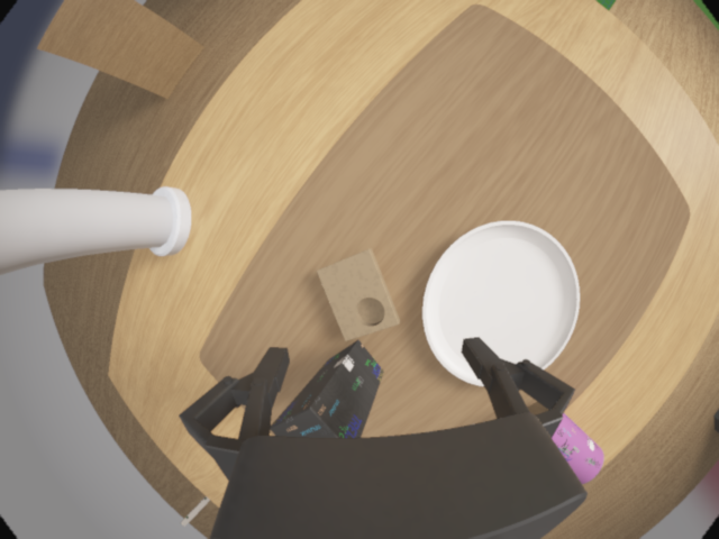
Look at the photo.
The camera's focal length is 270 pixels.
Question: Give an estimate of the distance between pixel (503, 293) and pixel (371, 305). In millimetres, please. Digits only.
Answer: 119

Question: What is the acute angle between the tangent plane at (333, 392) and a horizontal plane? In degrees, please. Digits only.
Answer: 90

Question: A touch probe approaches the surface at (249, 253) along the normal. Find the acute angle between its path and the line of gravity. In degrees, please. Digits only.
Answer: 3

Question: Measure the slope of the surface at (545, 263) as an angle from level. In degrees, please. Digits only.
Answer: 1

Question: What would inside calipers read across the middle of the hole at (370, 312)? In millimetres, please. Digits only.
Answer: 26

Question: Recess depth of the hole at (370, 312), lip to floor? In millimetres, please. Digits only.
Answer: 9

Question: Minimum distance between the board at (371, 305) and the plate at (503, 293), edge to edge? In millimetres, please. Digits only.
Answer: 21

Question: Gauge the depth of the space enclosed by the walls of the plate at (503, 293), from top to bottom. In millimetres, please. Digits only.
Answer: 8

